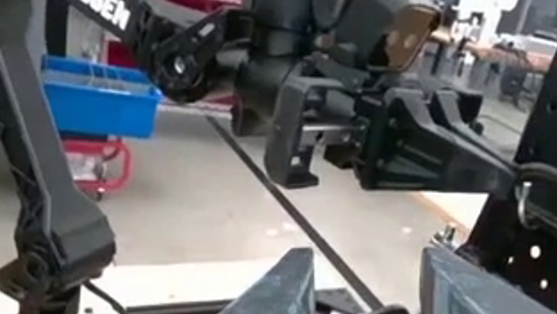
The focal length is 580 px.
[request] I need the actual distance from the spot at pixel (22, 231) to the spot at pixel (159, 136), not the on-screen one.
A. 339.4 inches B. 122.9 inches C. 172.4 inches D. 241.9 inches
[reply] B. 122.9 inches
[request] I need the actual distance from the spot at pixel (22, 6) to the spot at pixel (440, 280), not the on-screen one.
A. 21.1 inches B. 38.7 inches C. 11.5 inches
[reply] A. 21.1 inches
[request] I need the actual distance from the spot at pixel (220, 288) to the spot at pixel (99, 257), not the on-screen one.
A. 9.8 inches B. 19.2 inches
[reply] A. 9.8 inches
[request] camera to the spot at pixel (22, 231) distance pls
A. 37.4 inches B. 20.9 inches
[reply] B. 20.9 inches
